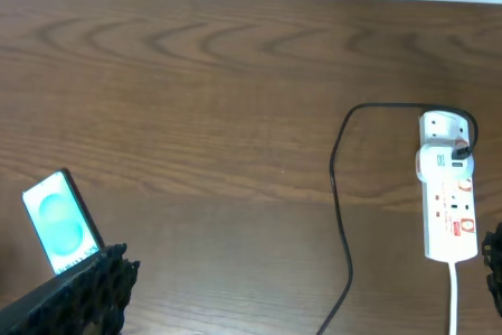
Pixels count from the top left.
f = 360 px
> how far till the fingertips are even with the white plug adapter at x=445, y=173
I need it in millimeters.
~333mm
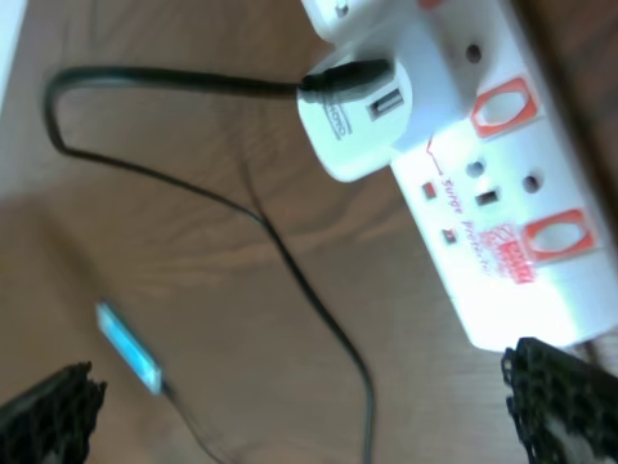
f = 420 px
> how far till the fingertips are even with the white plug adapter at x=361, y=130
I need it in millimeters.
~89mm
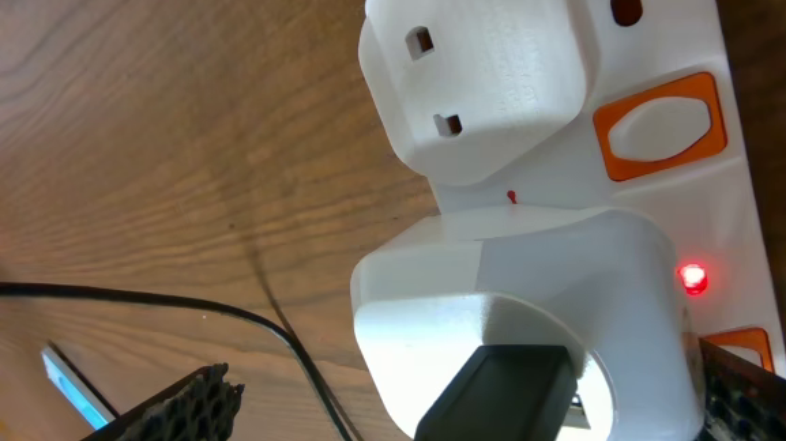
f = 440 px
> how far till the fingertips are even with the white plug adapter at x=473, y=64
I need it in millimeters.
~24mm
